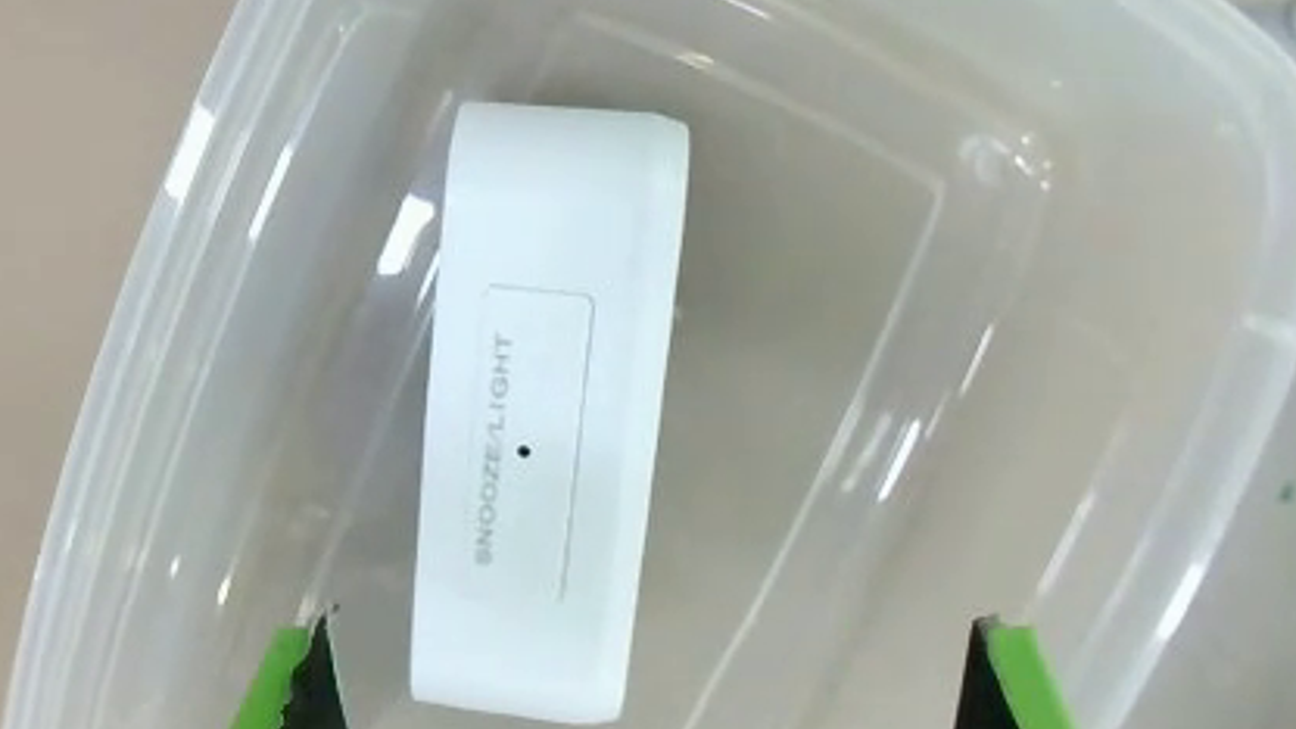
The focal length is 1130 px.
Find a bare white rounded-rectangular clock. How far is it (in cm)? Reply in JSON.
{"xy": [546, 447], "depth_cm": 22.5}
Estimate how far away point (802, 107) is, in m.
0.285
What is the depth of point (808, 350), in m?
0.298
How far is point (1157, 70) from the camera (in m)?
0.215
